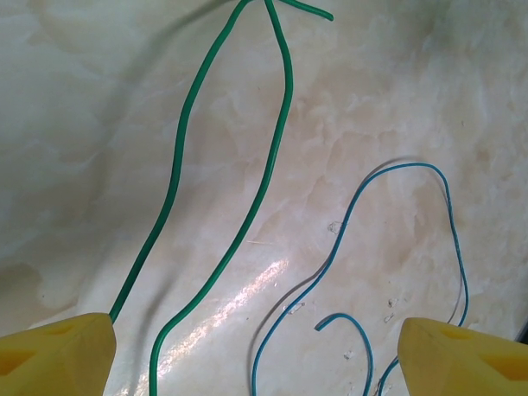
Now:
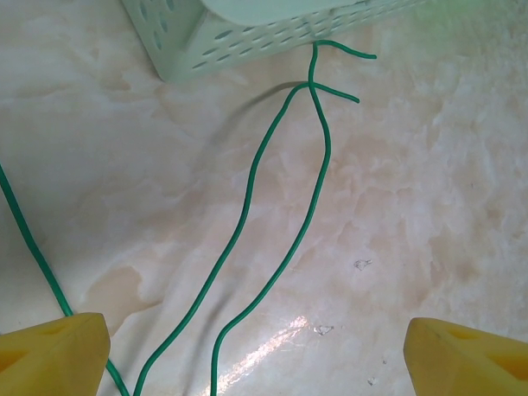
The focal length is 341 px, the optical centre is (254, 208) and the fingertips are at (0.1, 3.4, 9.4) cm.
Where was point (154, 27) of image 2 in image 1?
out of view
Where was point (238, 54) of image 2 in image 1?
out of view
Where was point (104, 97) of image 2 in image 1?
out of view
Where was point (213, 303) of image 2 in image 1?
[149, 295]
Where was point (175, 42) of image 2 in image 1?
out of view
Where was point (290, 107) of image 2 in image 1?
[238, 27]
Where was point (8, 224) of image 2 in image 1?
out of view
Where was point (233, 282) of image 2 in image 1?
[174, 266]
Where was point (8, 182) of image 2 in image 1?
out of view
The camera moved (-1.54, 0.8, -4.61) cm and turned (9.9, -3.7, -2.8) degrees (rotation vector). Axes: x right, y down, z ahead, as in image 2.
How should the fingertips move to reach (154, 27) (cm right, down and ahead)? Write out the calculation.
Match in image 1: out of view, so can't triangulate
Depth ~ 15.5 cm
Right of the camera = (x - centre x) * depth / focal length = (154 - 254) * 15.5 / 341 = -4.5 cm
Down from the camera = (y - centre y) * depth / focal length = (27 - 208) * 15.5 / 341 = -8.2 cm
Offset = (right, down, depth) - fingertips = (-4.5, -8.2, 15.5) - (0.1, 3.4, 9.4) = (-4.6, -11.6, 6.1) cm
Between the fingers? no
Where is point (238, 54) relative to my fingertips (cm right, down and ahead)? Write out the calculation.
Match in image 1: out of view, so can't triangulate
Depth ~ 18.1 cm
Right of the camera = (x - centre x) * depth / focal length = (238 - 254) * 18.1 / 341 = -0.8 cm
Down from the camera = (y - centre y) * depth / focal length = (54 - 208) * 18.1 / 341 = -8.2 cm
Offset = (right, down, depth) - fingertips = (-0.8, -8.2, 18.1) - (0.1, 3.4, 9.4) = (-0.9, -11.6, 8.7) cm
Between the fingers? no
